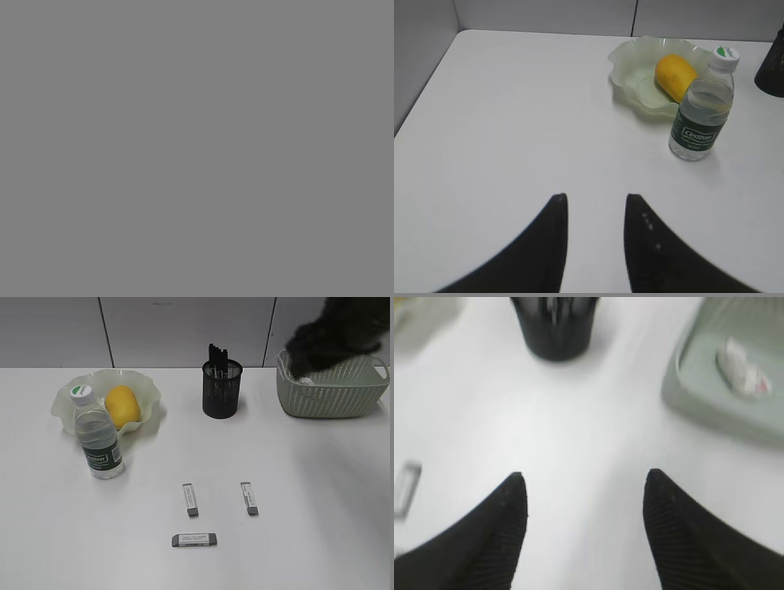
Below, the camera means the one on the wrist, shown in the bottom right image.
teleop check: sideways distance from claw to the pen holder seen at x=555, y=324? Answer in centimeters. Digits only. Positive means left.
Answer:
2.4
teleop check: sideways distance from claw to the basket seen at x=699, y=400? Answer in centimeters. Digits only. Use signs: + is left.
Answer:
-9.9
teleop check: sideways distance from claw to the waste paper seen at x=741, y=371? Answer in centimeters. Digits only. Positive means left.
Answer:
-17.0
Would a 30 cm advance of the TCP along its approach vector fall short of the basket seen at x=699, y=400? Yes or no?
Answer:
no
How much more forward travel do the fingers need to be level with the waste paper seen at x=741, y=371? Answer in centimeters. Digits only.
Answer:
21.7
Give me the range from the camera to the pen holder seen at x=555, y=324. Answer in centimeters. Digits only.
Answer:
26.6
